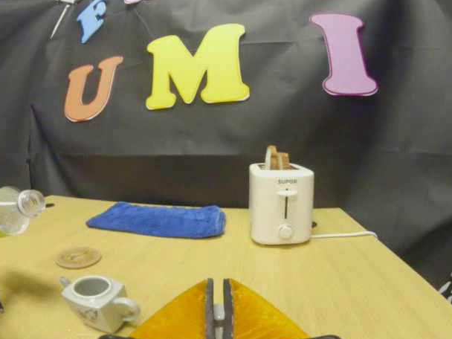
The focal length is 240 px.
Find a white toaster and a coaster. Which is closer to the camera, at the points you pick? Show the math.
White toaster: at (281, 203), depth ≈ 43.5 cm
Coaster: at (78, 257), depth ≈ 36.0 cm
Depths: 36.0 < 43.5
Closer to the camera: coaster
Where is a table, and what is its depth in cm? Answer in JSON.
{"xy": [339, 290], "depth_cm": 27.1}
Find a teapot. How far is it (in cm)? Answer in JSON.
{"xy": [99, 301], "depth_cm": 17.7}
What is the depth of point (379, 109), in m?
0.519
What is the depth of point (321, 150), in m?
0.612
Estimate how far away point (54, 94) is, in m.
0.870
